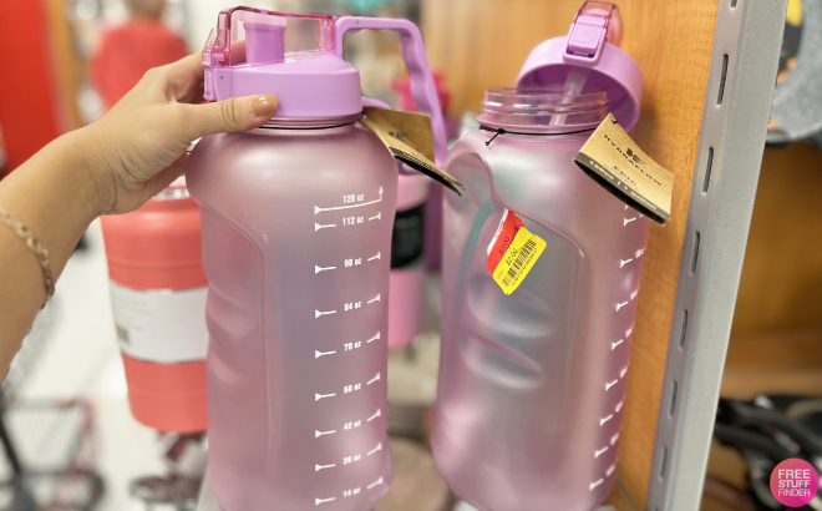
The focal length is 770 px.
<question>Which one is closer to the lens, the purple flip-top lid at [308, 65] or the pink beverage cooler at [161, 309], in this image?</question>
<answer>The purple flip-top lid.</answer>
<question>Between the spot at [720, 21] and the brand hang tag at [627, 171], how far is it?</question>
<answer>~11.5 centimeters.</answer>
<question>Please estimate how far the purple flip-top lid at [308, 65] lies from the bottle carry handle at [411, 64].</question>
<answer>~12.6 centimeters.</answer>
